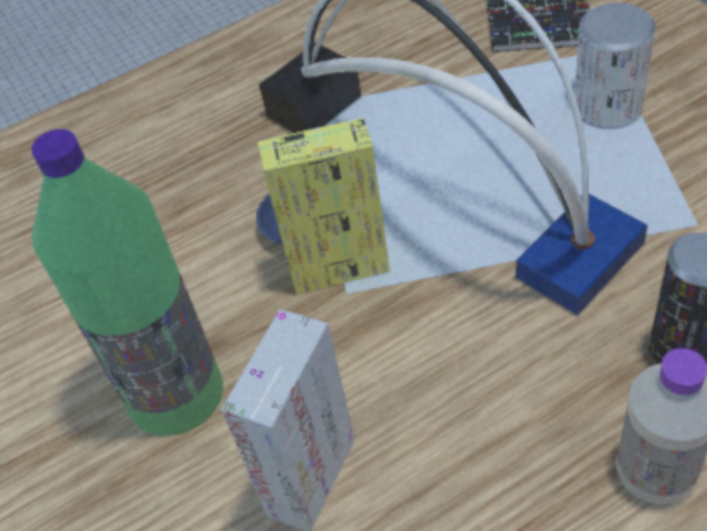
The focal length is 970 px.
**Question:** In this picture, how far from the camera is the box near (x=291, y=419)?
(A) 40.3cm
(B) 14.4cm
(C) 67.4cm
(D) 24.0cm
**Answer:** (C)

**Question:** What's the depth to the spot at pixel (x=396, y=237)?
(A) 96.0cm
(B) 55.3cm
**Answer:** (A)

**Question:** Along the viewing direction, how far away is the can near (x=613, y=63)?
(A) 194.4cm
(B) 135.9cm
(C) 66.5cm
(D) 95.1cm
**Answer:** (D)

